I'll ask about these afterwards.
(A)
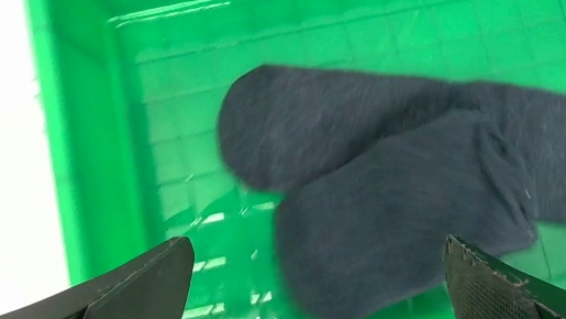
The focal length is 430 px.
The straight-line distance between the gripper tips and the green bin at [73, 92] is 14.6 centimetres.
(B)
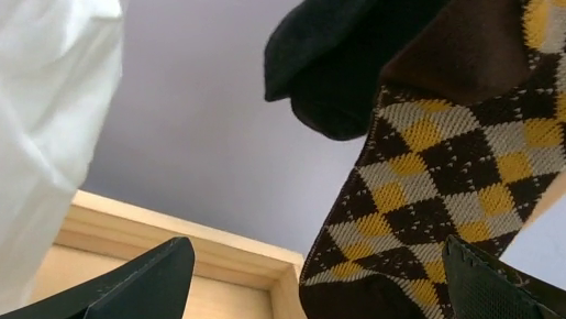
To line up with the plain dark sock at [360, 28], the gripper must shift right.
